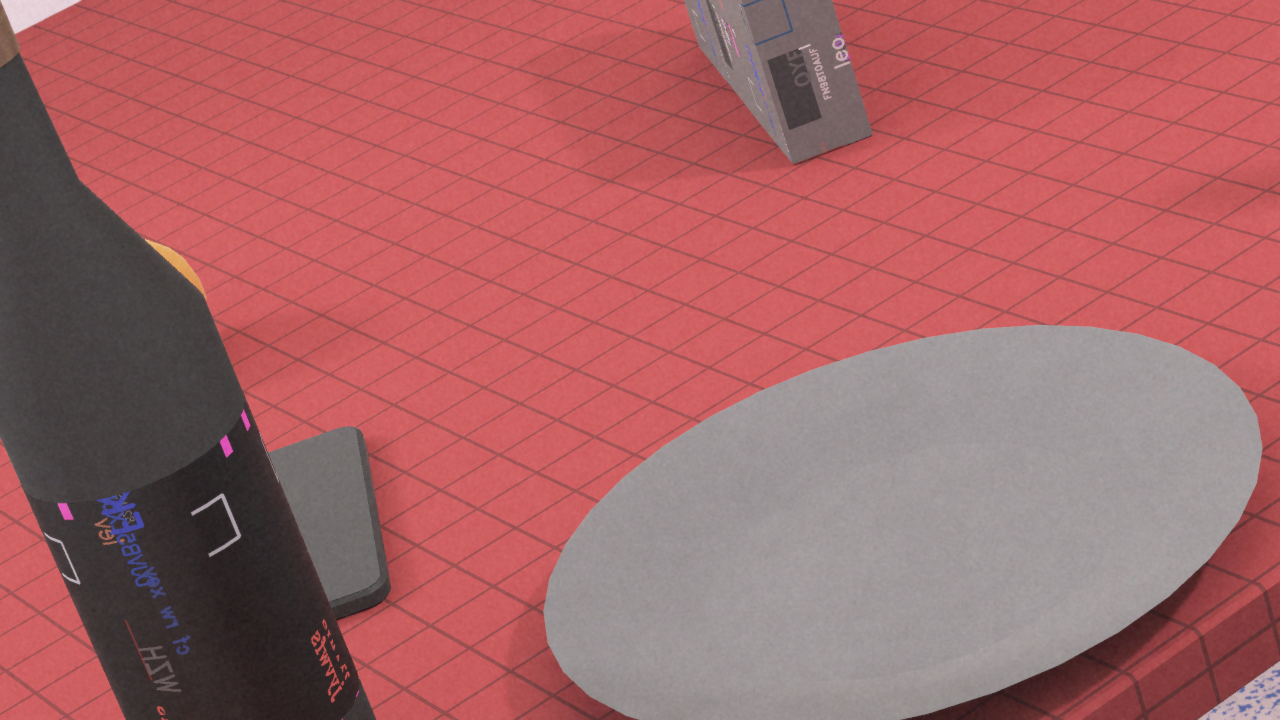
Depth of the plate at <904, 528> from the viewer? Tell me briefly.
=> It's 1.20 m away.
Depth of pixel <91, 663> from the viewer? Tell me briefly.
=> It's 1.30 m away.
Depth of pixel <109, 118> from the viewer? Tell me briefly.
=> It's 1.84 m away.
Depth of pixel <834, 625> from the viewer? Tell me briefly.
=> It's 1.16 m away.
